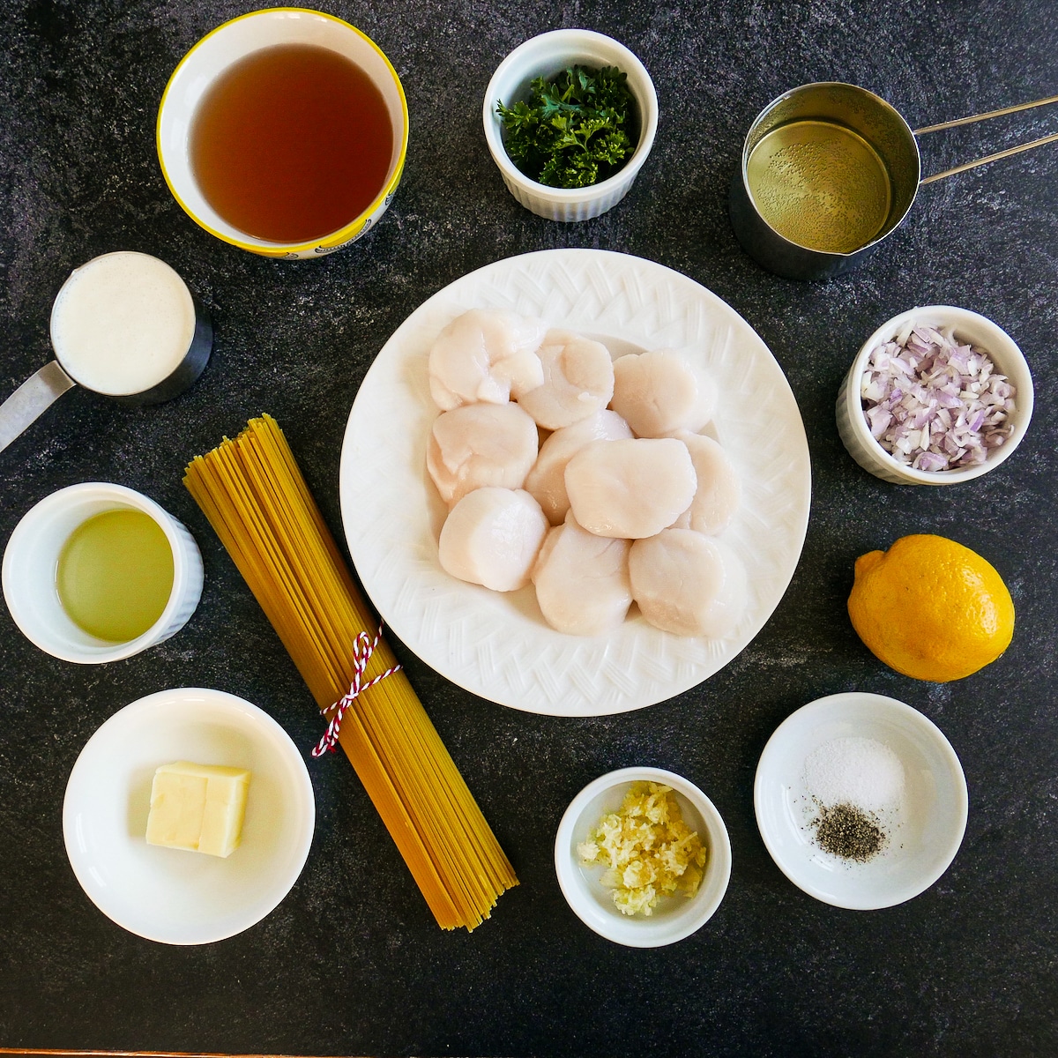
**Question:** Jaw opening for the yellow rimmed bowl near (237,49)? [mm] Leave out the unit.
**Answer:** 114

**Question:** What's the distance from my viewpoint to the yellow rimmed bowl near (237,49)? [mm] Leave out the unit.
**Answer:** 457

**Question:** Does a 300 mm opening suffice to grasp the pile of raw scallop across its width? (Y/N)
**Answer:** Y.

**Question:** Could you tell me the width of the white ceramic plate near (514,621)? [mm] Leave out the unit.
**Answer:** 210

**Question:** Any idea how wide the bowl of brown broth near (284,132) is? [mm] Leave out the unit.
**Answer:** 116

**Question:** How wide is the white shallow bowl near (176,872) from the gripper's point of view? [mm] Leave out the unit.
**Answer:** 117

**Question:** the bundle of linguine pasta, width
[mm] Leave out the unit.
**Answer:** 42

